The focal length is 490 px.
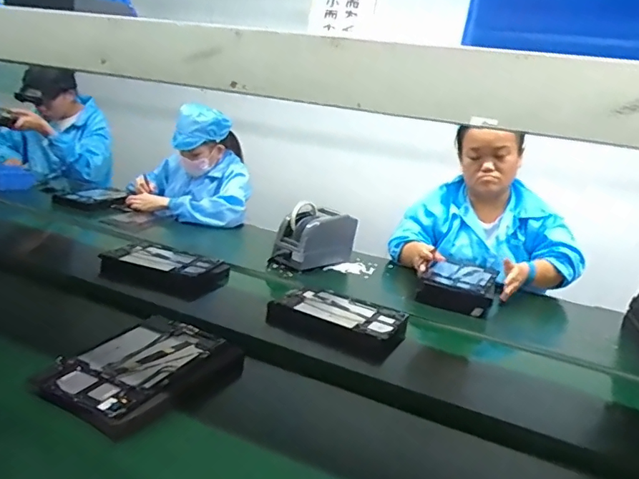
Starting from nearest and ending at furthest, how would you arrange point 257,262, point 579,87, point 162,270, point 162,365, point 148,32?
point 579,87 → point 148,32 → point 162,365 → point 162,270 → point 257,262

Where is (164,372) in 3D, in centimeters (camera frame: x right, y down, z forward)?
(-21.6, 18.6, 68.3)

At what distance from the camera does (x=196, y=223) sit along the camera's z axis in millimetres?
1535

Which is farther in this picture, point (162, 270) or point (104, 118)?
point (104, 118)

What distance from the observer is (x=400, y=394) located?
0.74m

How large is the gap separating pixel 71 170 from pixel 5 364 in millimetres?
1564

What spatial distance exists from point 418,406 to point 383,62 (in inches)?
21.70

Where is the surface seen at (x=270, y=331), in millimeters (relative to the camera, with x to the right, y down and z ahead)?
(-100, 186, 989)

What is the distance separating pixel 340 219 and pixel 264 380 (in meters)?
0.60

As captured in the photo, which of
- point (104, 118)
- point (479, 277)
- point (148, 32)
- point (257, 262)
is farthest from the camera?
point (104, 118)

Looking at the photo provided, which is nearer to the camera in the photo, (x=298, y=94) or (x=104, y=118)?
(x=298, y=94)

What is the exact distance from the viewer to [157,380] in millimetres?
664

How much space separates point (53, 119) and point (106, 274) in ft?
4.73

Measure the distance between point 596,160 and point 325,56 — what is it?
116.0 centimetres

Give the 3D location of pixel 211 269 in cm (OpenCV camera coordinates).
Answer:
(-25.0, 7.0, 112.7)

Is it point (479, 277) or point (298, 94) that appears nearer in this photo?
point (298, 94)

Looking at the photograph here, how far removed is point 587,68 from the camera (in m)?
0.29

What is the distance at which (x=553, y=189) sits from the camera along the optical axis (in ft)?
4.38

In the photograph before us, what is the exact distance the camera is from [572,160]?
1299 millimetres

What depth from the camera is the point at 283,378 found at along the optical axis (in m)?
0.75

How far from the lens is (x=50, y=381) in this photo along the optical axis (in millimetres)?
623

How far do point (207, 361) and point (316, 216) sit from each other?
626mm

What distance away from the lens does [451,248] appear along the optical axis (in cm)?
134.0
